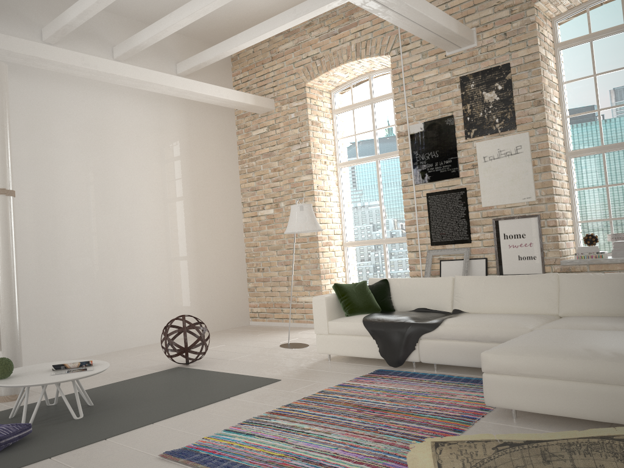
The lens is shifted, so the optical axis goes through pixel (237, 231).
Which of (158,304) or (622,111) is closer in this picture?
(622,111)

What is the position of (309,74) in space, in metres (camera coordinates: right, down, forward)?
(1.11, -2.39, 8.28)

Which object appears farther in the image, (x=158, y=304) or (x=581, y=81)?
(x=158, y=304)

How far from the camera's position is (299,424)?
3562mm

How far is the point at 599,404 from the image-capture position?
9.78 ft

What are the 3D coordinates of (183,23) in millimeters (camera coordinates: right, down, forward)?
(-673, -2590, 6772)

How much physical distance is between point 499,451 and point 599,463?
15.9 inches

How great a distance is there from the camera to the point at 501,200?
6.32m

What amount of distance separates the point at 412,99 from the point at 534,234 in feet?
7.51

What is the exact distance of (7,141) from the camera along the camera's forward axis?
5032 mm

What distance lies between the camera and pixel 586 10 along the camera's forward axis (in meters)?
6.32

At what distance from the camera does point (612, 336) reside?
3.43 metres

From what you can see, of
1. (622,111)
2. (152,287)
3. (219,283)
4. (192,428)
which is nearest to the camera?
(192,428)

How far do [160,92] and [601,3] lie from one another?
5427 millimetres

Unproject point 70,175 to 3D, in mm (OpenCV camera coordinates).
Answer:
(-2184, -734, 7116)

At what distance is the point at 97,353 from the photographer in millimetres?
7162

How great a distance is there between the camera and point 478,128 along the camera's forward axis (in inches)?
256

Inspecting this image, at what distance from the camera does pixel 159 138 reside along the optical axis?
27.0 feet

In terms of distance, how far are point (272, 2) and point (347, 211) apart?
3341 millimetres

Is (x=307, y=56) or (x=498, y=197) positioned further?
(x=307, y=56)

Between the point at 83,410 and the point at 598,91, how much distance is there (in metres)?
6.47

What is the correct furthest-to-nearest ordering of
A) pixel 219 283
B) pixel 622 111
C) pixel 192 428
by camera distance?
pixel 219 283, pixel 622 111, pixel 192 428

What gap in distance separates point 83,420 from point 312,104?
6.02 meters
